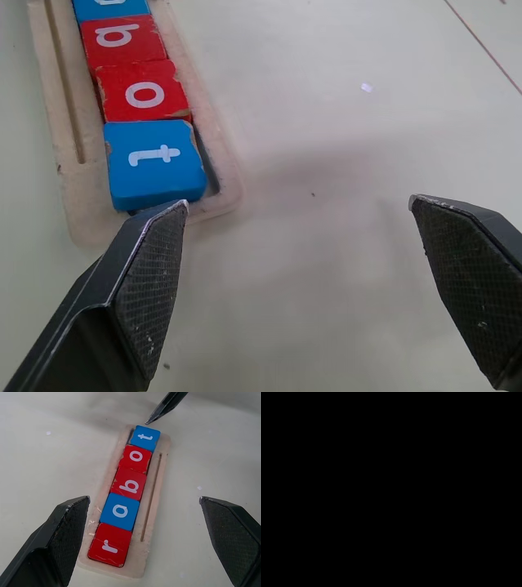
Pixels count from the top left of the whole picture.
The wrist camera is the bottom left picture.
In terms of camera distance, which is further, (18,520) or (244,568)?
(18,520)

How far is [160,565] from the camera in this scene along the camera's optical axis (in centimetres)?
14.0

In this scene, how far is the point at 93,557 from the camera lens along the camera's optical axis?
0.131m

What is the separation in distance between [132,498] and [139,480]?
21 mm

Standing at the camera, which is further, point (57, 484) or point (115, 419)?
point (115, 419)

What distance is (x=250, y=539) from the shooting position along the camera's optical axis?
6.0 cm

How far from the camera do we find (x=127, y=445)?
181 millimetres

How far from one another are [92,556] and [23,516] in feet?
0.241

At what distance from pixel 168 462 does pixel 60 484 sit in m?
0.118

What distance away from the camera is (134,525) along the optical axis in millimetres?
148

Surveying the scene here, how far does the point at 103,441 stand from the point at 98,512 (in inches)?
3.41

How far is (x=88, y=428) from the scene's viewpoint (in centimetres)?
19.0

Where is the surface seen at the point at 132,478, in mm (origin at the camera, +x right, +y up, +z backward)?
(2, 12, -164)

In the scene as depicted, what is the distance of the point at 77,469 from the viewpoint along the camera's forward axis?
0.168 m

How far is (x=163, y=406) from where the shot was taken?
0.590 ft

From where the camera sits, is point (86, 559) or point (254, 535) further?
point (86, 559)

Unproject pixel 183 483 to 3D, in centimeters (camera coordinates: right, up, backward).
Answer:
(5.9, 0.8, -17.6)
